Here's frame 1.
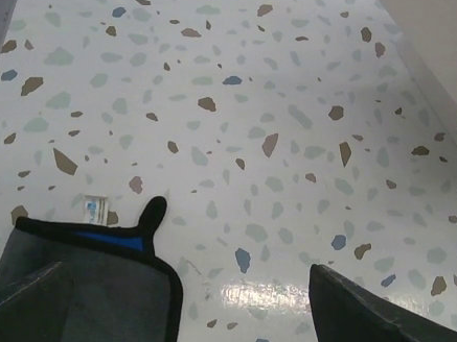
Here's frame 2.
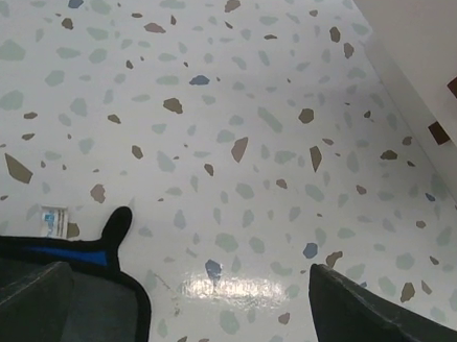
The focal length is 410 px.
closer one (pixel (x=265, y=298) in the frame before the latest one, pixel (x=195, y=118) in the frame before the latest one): pixel (x=265, y=298) in the frame before the latest one
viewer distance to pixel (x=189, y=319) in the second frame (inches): 12.4
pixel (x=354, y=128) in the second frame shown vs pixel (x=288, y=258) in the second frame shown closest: pixel (x=288, y=258) in the second frame shown
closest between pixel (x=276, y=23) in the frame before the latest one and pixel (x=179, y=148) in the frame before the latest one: pixel (x=179, y=148) in the frame before the latest one
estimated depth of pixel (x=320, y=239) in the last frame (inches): 14.3
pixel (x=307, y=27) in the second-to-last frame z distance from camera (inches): 18.3
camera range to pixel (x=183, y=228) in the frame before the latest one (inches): 14.0
